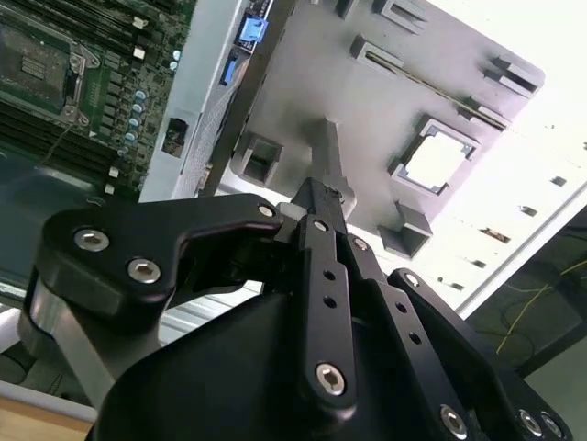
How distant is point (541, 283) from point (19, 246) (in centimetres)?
169.4

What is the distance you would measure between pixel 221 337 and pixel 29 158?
38.2cm

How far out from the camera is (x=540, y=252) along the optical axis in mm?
1353

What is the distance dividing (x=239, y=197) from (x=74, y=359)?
0.06 meters

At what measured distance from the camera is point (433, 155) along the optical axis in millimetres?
332

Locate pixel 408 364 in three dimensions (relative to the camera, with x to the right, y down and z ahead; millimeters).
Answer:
(24, 30, 74)

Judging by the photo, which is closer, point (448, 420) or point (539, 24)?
point (448, 420)

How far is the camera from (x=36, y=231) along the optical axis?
0.29 metres

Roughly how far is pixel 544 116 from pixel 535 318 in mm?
1565

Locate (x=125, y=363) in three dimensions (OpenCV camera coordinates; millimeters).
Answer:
(-30, 26, 64)

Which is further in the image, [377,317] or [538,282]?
[538,282]

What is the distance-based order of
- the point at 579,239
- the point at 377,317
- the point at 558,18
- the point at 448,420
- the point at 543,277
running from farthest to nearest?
1. the point at 543,277
2. the point at 579,239
3. the point at 558,18
4. the point at 377,317
5. the point at 448,420

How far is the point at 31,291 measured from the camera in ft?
0.25

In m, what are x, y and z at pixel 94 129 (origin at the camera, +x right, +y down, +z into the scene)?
(-0.184, -0.083, 0.335)

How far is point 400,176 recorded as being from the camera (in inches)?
13.70

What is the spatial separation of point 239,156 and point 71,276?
30.3 centimetres

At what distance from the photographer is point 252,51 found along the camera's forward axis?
287mm

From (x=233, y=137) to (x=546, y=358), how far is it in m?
1.97

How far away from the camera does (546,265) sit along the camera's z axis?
54.65 inches

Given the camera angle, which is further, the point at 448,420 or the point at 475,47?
the point at 475,47

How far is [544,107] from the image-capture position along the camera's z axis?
0.33 metres

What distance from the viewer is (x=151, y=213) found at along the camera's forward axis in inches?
3.41

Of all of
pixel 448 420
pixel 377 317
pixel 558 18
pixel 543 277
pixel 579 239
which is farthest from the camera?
pixel 543 277
